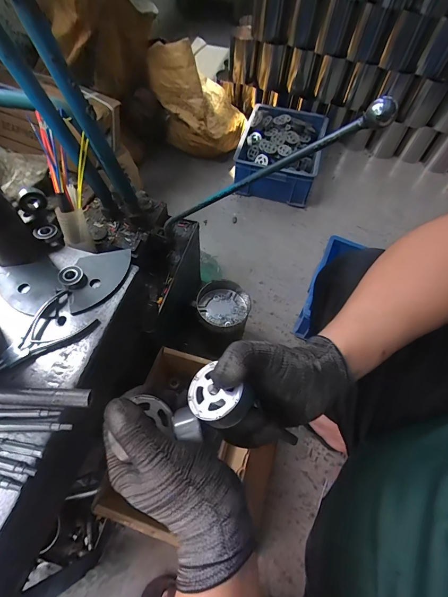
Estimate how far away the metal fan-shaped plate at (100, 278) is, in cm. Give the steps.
Edge pixels: (130, 250), (70, 313)
Real size ~ 12.8 cm
Size in the image = sqrt((130 - 70)**2 + (313 - 250)**2) = 87 px
Focal length ~ 310 px
Depth = focal length * real size / size in the image = 310 * 12.8 / 87 = 45.6 cm
